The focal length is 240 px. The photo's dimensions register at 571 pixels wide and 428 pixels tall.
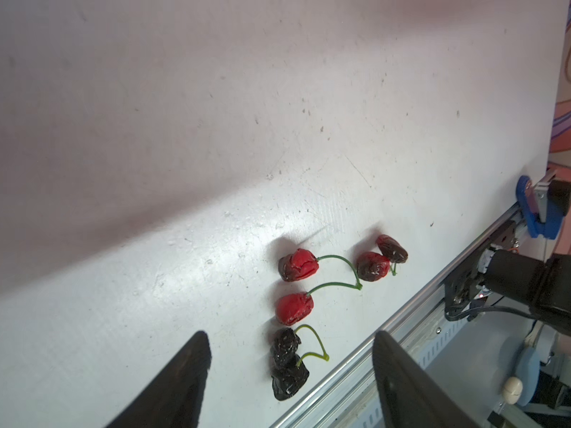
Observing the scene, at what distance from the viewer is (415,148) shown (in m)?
0.245

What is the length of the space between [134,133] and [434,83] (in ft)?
0.889

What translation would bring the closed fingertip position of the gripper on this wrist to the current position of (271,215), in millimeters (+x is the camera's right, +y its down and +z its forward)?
(-11, -48, 84)

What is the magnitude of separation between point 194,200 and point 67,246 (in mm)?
64

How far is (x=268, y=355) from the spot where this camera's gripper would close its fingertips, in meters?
0.127

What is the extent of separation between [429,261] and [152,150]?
0.322 metres

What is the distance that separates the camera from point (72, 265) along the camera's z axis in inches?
5.01

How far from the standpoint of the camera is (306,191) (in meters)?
0.189

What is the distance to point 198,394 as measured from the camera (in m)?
0.087

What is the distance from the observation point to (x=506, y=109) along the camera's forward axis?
0.325m

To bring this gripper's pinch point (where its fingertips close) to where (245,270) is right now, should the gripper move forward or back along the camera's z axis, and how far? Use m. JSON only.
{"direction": "forward", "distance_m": 0.082}

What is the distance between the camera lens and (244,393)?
20.0 centimetres

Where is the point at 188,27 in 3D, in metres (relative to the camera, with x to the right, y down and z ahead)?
(-0.052, -0.095, 0.130)

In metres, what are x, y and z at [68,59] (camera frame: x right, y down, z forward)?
(-0.099, -0.066, 0.110)

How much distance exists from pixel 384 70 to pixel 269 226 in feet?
0.523

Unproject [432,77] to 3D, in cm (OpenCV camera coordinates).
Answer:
(14.8, -12.9, 23.6)

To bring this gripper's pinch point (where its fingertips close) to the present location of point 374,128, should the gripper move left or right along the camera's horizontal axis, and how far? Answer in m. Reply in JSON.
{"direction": "right", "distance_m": 0.079}

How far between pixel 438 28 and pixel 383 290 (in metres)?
0.254

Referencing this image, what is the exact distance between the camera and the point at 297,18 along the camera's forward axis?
15.8 cm

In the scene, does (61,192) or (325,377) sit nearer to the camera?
(61,192)

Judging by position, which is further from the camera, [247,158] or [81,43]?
[247,158]

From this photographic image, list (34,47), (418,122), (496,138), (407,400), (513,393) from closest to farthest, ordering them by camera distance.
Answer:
(407,400) → (34,47) → (418,122) → (496,138) → (513,393)

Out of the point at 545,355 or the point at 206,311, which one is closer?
the point at 206,311

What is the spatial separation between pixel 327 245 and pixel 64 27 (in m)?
0.200

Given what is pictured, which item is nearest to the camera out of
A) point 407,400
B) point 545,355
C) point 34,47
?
point 407,400

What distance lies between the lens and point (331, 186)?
200 millimetres

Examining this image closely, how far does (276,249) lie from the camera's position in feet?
0.613
